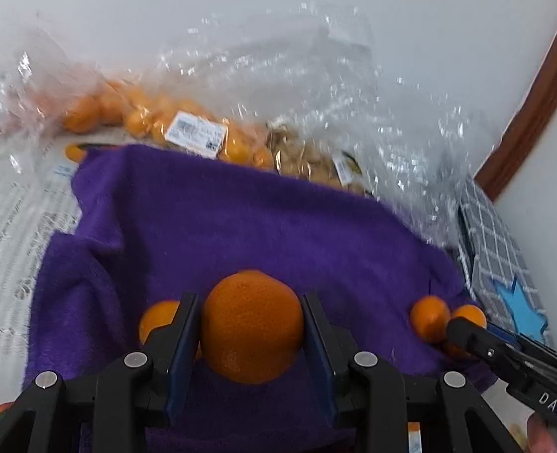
Operator: Do you think the point at (378, 174) or the point at (121, 167) is closer to the camera?
Robot: the point at (121, 167)
Operator: At what distance from the camera does the point at (466, 86) appear in millimeters? No need to be exact.
Robot: 447 millimetres
Operator: Which is closer to the camera if you compare the point at (457, 411) and the point at (56, 369)?
Robot: the point at (457, 411)
Operator: What's the z-distance of the point at (293, 47) from the camera in millimeters? No need to be exact.
Robot: 335 millimetres
